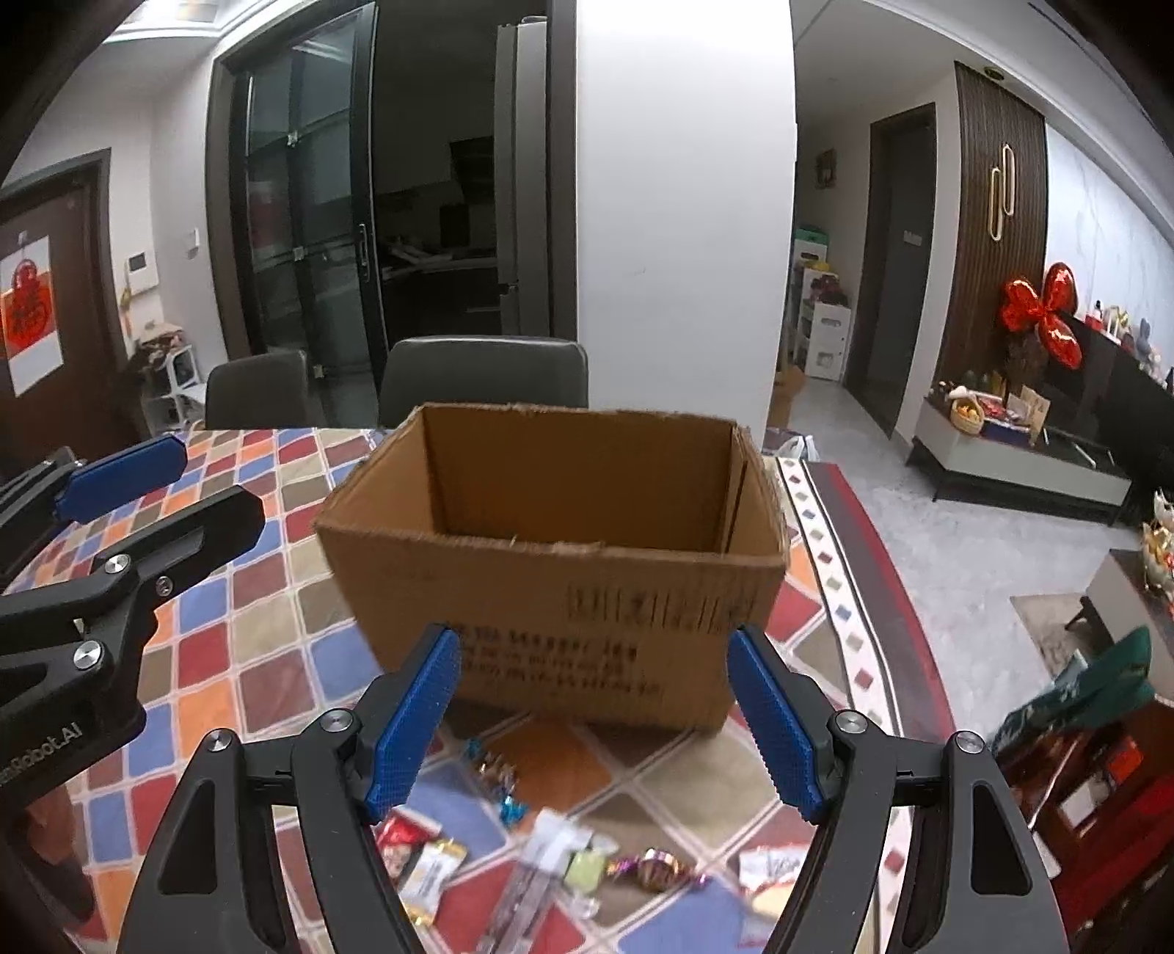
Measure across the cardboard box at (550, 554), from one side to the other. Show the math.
Real size ≈ 19.7 cm
Opposite edges: (539, 710), (561, 409)
Size in pixels = √((561 − 539)² + (710 − 409)²) = 302 px
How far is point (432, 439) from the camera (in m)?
0.324
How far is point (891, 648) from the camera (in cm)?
29.8
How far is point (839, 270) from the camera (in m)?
2.828
